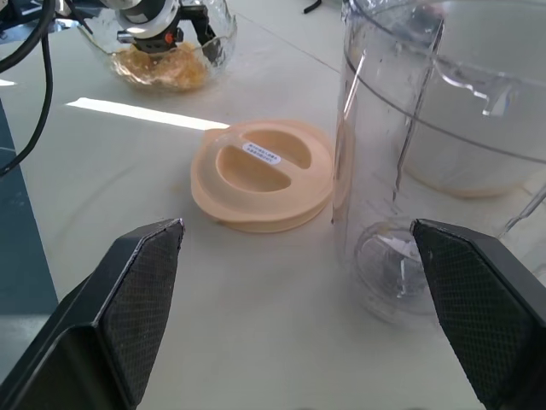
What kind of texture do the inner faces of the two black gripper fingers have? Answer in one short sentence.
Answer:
They have a fine, mesh-like texture.
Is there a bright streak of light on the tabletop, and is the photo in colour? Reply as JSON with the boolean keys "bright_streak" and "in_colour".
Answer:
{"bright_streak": true, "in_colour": true}
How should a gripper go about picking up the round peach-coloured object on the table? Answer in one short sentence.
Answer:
Pinch the raised bar that runs across the middle between the two hollows, then lift straight up.
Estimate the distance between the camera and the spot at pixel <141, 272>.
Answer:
approx. 0.070 m
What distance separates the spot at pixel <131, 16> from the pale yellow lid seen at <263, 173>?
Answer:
approx. 0.214 m
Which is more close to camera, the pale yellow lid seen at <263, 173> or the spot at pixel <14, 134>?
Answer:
the pale yellow lid seen at <263, 173>
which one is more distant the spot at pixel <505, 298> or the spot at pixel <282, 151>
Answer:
the spot at pixel <282, 151>
